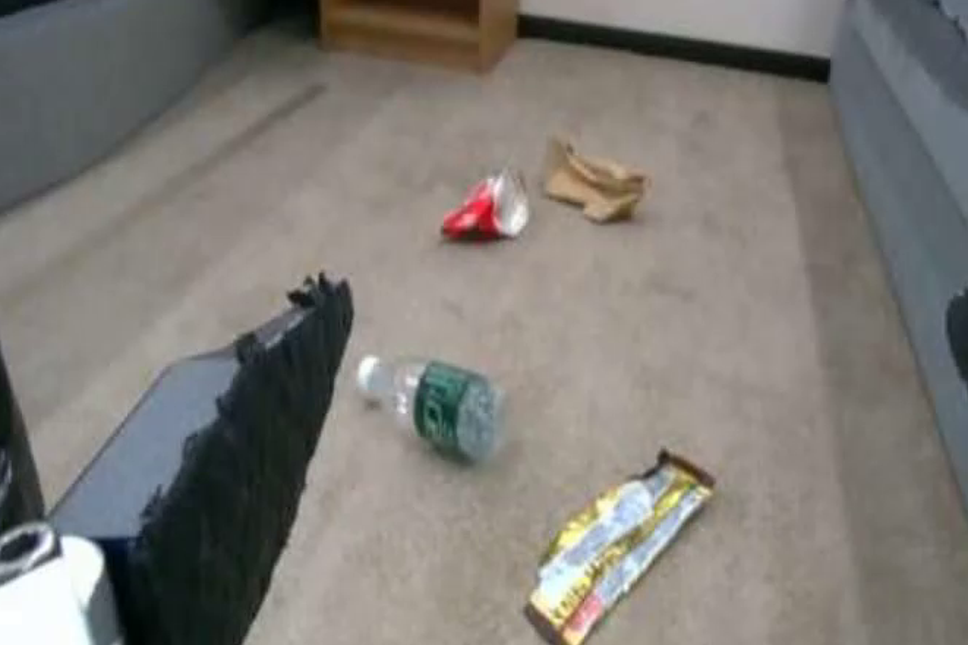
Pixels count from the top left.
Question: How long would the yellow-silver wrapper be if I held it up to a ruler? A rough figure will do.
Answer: 202mm

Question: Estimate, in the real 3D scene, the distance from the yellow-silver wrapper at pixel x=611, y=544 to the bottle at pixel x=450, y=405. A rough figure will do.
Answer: 176mm

